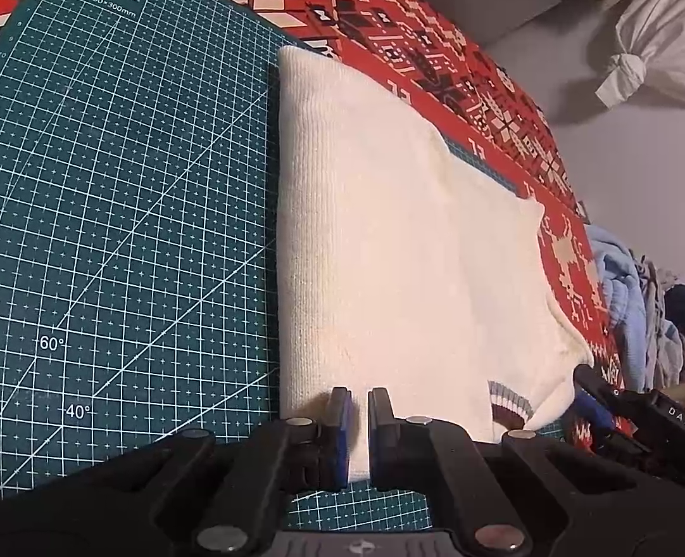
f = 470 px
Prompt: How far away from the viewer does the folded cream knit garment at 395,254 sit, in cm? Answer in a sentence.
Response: From where the picture was taken, the folded cream knit garment at 395,254 is about 23.1 centimetres away.

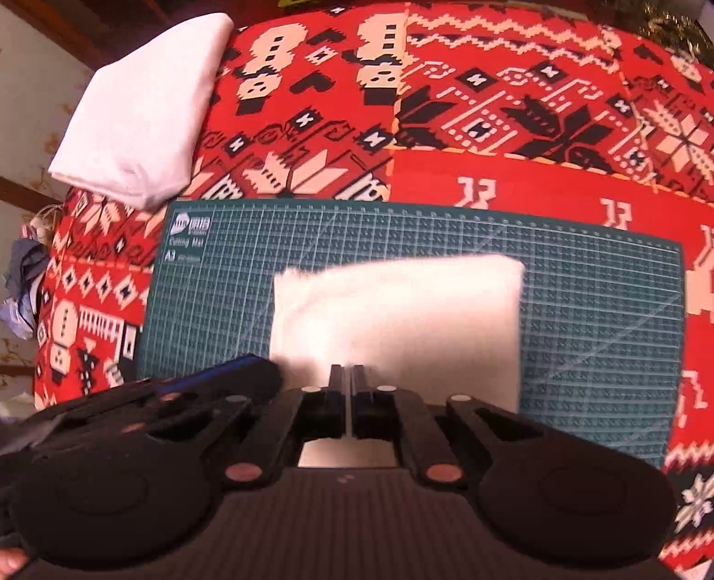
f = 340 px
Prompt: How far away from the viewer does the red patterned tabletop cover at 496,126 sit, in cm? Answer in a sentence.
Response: From where the picture was taken, the red patterned tabletop cover at 496,126 is about 23.3 centimetres away.

